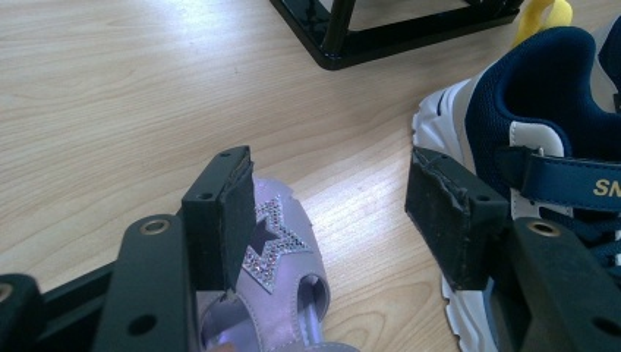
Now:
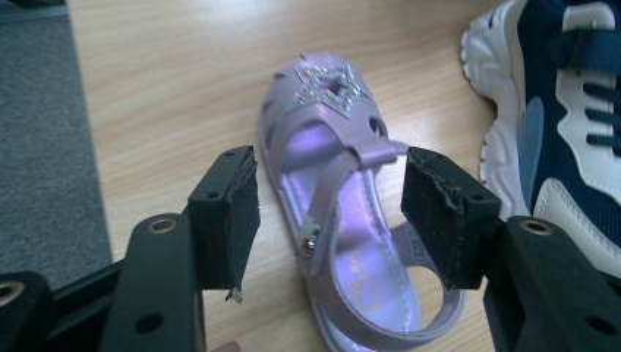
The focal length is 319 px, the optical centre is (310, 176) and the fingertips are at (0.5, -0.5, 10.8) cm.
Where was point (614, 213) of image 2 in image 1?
out of view
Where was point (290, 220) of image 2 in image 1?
out of view
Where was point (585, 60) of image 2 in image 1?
[538, 194]
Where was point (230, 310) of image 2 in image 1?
out of view
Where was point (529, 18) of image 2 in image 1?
[476, 124]
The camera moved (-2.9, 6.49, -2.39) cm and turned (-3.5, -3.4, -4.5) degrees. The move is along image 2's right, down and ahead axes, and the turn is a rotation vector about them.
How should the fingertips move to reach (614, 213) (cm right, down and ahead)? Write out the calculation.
Match in image 1: out of view, so can't triangulate
Estimated depth: about 15.1 cm
Right of the camera = (x - centre x) * depth / focal length = (614 - 310) * 15.1 / 319 = 14.4 cm
Down from the camera = (y - centre y) * depth / focal length = (213 - 176) * 15.1 / 319 = 1.8 cm
From the fingertips = (right, down, depth) - fingertips = (14.4, 1.8, 15.1) - (0.5, -0.5, 10.8) = (13.9, 2.3, 4.3) cm
If I closed now, would that point be between the fingertips? no
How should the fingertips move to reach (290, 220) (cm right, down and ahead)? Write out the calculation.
Match in image 1: out of view, so can't triangulate
Estimated depth: about 17.7 cm
Right of the camera = (x - centre x) * depth / focal length = (290 - 310) * 17.7 / 319 = -1.1 cm
Down from the camera = (y - centre y) * depth / focal length = (220 - 176) * 17.7 / 319 = 2.4 cm
From the fingertips = (right, down, depth) - fingertips = (-1.1, 2.4, 17.7) - (0.5, -0.5, 10.8) = (-1.6, 2.9, 6.9) cm
If I closed now, would that point be between the fingertips? no
